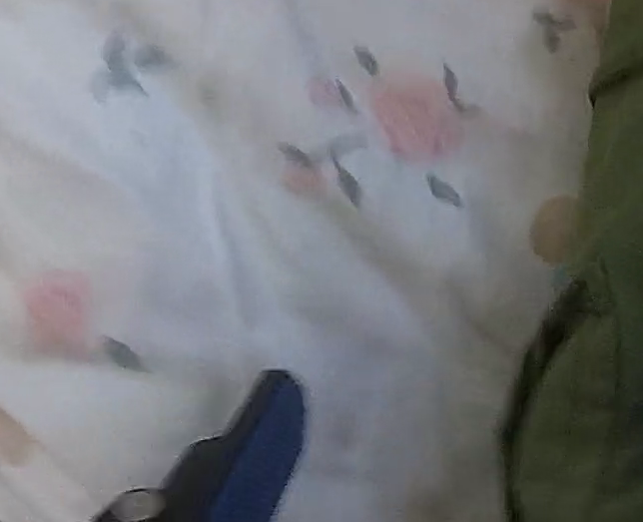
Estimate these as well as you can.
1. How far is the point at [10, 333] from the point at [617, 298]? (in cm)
approximately 14.1 cm
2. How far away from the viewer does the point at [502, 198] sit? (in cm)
approximately 14.7 cm
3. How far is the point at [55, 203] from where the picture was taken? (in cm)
approximately 14.2 cm
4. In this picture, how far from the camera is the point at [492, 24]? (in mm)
approximately 151 mm
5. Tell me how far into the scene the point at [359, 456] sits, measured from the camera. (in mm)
approximately 140 mm
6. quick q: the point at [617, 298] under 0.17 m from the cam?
yes
